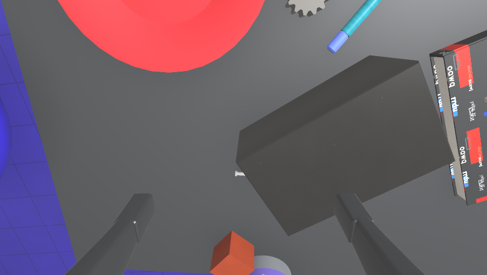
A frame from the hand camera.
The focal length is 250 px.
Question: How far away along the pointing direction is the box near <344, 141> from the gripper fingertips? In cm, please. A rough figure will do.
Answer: 4cm.

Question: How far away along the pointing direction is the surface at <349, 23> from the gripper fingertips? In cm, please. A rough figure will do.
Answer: 9cm.

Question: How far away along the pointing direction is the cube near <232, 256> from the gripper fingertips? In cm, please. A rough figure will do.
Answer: 7cm.

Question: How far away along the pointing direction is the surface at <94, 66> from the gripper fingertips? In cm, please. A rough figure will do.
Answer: 10cm.

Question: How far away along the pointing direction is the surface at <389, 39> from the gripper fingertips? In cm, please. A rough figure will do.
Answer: 10cm.

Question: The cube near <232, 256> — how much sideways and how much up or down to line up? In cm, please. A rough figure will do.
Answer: Left: 1cm; down: 11cm.

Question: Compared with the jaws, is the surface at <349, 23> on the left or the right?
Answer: Right.

